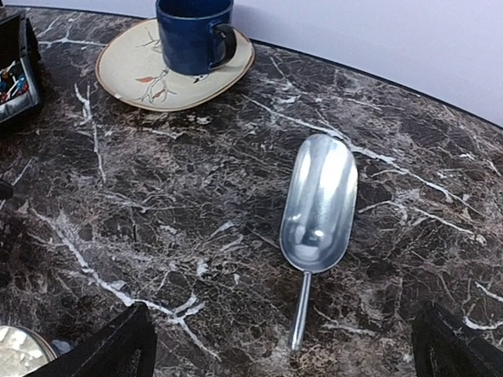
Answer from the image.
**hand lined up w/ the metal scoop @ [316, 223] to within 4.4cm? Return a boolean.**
false

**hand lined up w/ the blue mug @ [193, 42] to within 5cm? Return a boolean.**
false

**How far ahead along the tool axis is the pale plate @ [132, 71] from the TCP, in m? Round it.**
The pale plate @ [132, 71]: 0.31m.

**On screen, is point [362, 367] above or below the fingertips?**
In the camera image, point [362, 367] is below the fingertips.

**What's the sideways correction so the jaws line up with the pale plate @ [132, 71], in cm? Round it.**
Best guess: 19cm left.

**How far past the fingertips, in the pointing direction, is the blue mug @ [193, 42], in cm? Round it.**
It's 28cm.

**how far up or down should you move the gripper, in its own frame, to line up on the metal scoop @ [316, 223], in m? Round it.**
It's 0.06m down.

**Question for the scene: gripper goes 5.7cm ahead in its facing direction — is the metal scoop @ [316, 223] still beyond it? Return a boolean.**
true

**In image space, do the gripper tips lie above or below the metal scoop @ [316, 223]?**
The gripper tips appear below the metal scoop @ [316, 223] in the shot.

